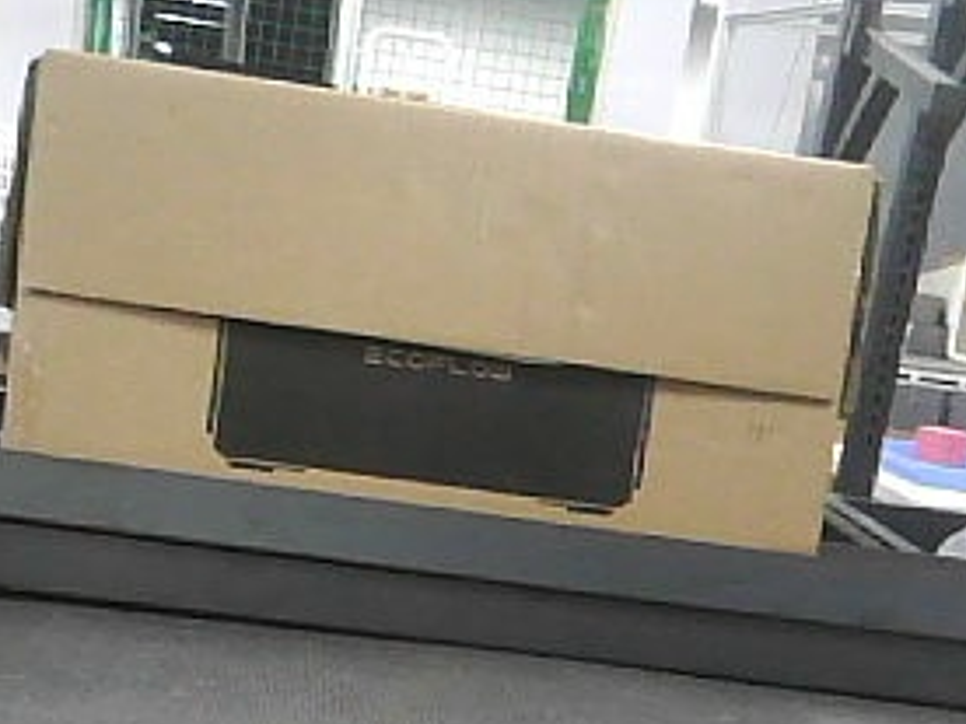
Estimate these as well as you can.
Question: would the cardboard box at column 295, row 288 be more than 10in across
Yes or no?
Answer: No

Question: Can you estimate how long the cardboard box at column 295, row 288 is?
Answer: 17.6in

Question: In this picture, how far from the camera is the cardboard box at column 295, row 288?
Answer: 35.8in

